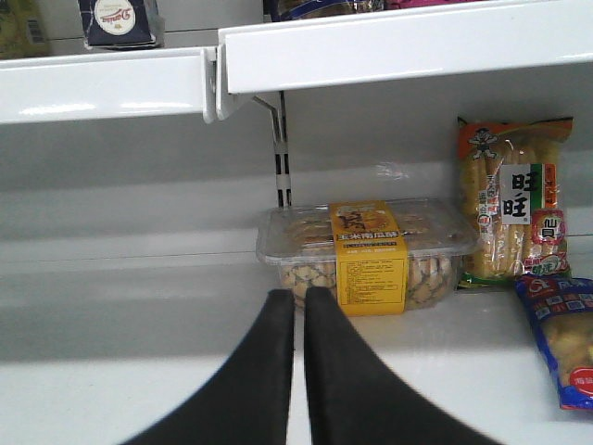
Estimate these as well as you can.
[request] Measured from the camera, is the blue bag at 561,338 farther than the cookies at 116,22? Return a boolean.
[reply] true
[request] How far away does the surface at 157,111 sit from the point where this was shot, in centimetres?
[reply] 23.4
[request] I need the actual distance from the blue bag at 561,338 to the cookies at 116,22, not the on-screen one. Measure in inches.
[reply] 17.0
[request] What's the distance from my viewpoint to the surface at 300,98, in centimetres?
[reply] 56.8
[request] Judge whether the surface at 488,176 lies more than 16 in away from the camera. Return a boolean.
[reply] true
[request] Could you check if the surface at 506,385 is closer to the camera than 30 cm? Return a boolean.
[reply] false
